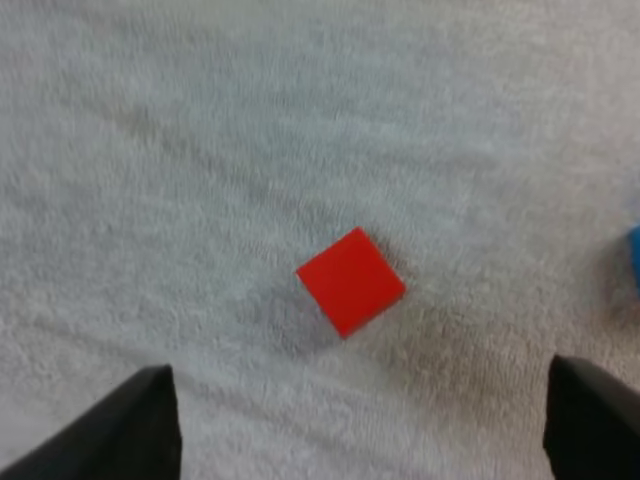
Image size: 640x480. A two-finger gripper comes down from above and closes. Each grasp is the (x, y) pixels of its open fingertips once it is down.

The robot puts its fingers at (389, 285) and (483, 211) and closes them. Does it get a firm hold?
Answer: No

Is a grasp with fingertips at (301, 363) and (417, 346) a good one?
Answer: No

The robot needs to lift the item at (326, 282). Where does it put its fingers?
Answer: [[304, 322], [399, 251]]

